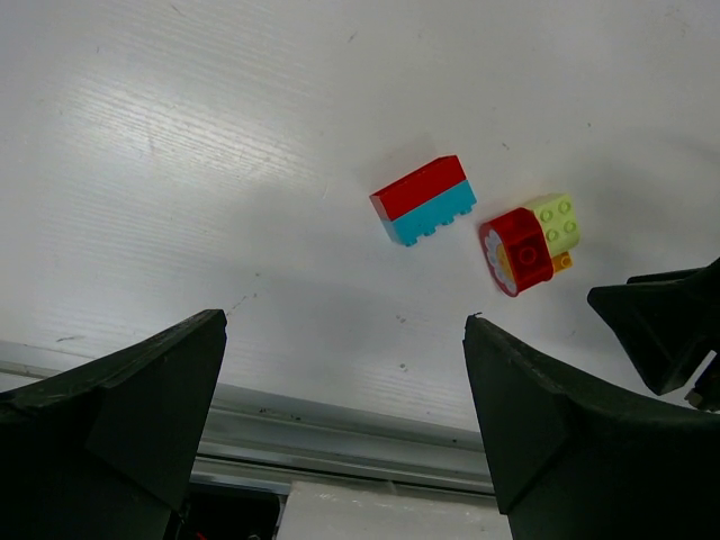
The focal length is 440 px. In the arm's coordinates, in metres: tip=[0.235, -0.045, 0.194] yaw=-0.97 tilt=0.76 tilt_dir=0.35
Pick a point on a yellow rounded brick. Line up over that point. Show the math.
Yellow rounded brick: pixel (554, 210)
Going straight down, the gripper lands at: (294, 259)
Gap right in the image ≈ 0.189 m
Gap up in the image ≈ 0.038 m
Image right, in the arm's axes = (cos(yaw), sin(yaw)) = (cos(-0.97), sin(-0.97)) = (0.565, -0.825)
Image up, in the arm's axes = (-sin(yaw), cos(yaw)) = (0.825, 0.565)
Move = gap right · image right + gap up · image up = 0.189 · (0.565, -0.825) + 0.038 · (0.825, 0.565) = (0.138, -0.134) m
Goal = tip + move = (0.235, -0.045) + (0.138, -0.134) = (0.373, -0.179) m
Length of the move = √(0.138² + (-0.134)²) = 0.192 m
Lined up already (within 0.02 m)? 0.192 ≥ 0.02, so no
